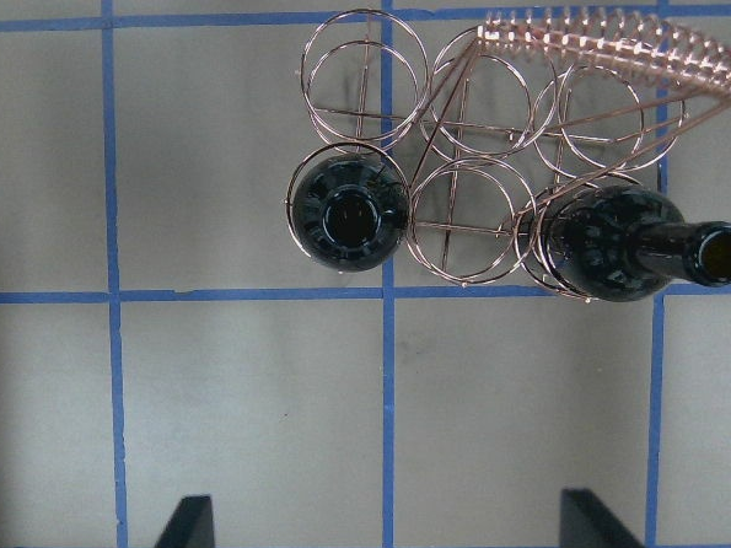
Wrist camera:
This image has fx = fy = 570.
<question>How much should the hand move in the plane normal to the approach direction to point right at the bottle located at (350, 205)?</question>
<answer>0.008m to the left, 0.089m up</answer>
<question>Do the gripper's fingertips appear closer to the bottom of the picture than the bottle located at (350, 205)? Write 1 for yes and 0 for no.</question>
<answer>1</answer>
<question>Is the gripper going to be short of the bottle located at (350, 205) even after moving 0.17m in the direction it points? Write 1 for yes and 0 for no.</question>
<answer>0</answer>
